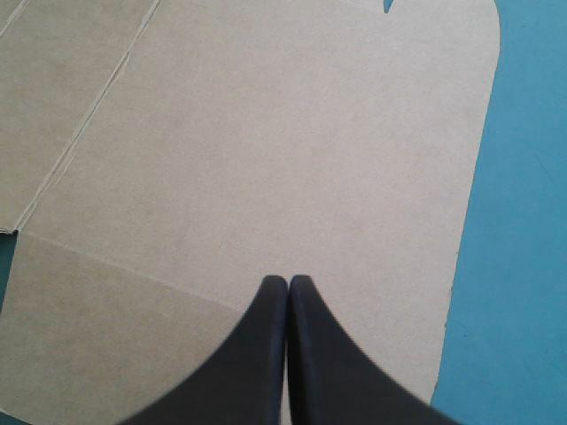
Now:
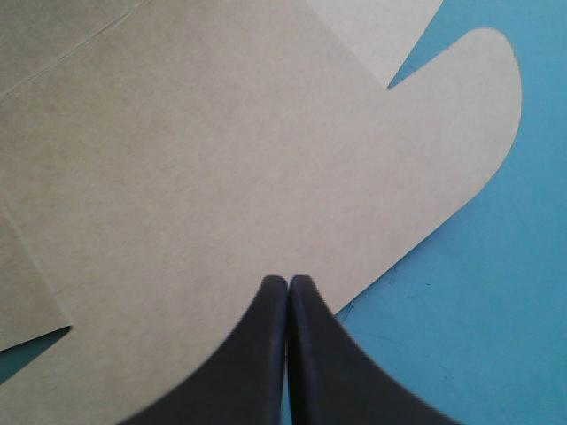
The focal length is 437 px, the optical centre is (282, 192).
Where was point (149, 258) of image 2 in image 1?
[146, 226]
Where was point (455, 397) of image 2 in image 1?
[476, 356]
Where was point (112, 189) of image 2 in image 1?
[102, 153]
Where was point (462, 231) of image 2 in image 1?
[480, 182]
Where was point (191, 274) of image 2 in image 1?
[192, 240]
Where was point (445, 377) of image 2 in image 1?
[464, 335]
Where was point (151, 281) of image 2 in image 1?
[149, 249]
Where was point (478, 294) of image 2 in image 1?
[498, 247]
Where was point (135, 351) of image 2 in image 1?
[137, 322]
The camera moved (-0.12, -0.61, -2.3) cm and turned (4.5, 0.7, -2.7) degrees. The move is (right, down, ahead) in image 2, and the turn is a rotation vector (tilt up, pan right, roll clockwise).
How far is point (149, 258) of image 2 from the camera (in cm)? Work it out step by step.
Match in image 1: (146, 226)
Lens distortion: small
Without the rotation = (146, 226) rotated by (-4.5, -0.7, 2.7) degrees = (137, 254)
Disparity in x = 137 − 149 = -12 px
Pixels from centre = 137 − 282 = -145 px
Depth = (focal length × move right − pixels from centre × move ahead) / disparity = (437 × (-0.12) − (-145) × (-2.3)) / (-12) = (-52.44 − 333.5) / (-12) = -385.94 / (-12) = 32.2 cm
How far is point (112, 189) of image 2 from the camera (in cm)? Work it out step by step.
Match in image 1: (102, 153)
Lens distortion: small
Without the rotation = (102, 153) rotated by (-4.5, -0.7, 2.7) degrees = (98, 179)
Disparity in x = 98 − 112 = -14 px
Pixels from centre = 98 − 282 = -184 px
Depth = (focal length × move right − pixels from centre × move ahead) / disparity = (437 × (-0.12) − (-184) × (-2.3)) / (-14) = (-52.44 − 423.2) / (-14) = -475.64 / (-14) = 34.0 cm
